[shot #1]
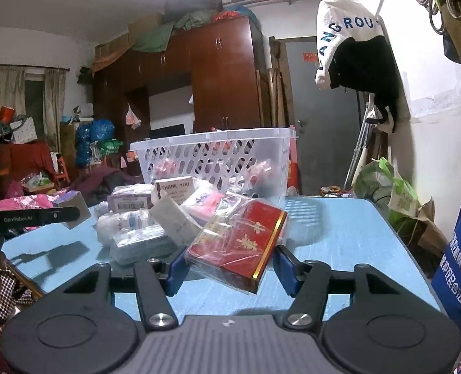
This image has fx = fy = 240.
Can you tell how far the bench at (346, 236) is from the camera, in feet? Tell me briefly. It's 0.8 ft away.
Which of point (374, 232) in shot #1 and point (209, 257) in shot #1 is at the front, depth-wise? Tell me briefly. Point (209, 257) in shot #1, by the look of it.
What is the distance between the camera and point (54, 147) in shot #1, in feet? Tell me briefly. I'd say 9.6 ft.
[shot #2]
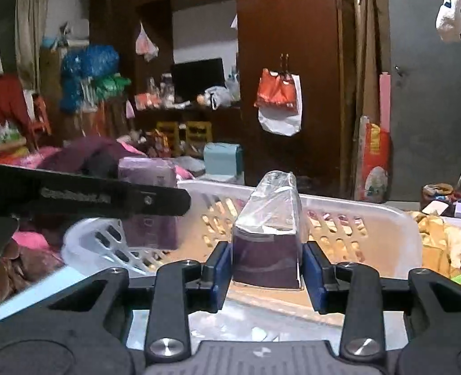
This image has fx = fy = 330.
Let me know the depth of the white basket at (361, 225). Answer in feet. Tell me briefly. The camera is 1.0 ft from the white basket at (361, 225).
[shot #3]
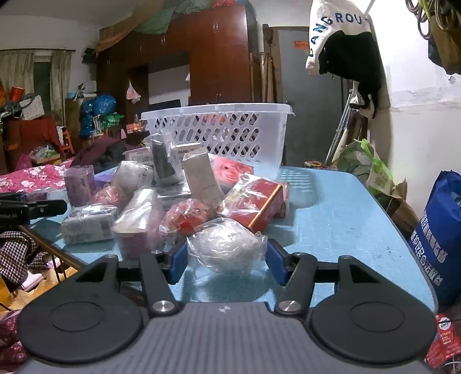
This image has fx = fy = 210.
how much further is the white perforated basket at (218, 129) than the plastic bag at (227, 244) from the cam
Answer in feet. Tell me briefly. 0.7 ft.
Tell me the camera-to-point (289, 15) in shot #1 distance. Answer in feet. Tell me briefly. It's 8.0 ft away.
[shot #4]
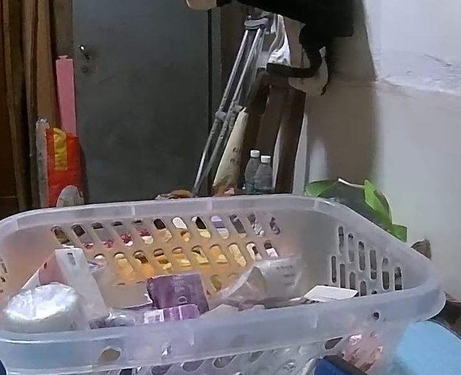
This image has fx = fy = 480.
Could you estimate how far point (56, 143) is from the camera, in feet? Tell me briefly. Maybe 7.7 ft.
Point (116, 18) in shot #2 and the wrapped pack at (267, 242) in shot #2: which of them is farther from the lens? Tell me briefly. Probably point (116, 18) in shot #2.
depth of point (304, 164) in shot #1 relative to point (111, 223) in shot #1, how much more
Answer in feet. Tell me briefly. About 7.8 ft.
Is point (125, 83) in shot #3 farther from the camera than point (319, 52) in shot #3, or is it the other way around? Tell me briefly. That's point (125, 83) in shot #3.
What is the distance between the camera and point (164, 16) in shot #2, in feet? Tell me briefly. Roughly 10.1 ft from the viewpoint.
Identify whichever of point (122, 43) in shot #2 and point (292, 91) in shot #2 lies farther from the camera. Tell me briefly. That's point (122, 43) in shot #2.
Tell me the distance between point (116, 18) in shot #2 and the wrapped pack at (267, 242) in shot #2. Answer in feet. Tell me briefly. About 11.5 ft, straight-line.
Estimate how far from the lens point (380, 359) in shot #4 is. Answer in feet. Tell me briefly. 1.0 ft.
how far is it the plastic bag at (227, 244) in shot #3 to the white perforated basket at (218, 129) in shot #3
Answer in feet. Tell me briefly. approx 0.8 ft
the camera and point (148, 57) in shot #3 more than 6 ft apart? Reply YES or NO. YES.
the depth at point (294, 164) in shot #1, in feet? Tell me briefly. 8.4 ft from the camera.
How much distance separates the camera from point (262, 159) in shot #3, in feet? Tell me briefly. 1.1 ft from the camera.
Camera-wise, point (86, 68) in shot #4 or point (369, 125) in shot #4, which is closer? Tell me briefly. Point (369, 125) in shot #4, by the look of it.
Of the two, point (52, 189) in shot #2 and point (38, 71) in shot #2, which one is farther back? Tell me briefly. Looks like point (38, 71) in shot #2.
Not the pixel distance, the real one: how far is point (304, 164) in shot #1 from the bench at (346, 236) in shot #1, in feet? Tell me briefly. Roughly 8.2 ft.
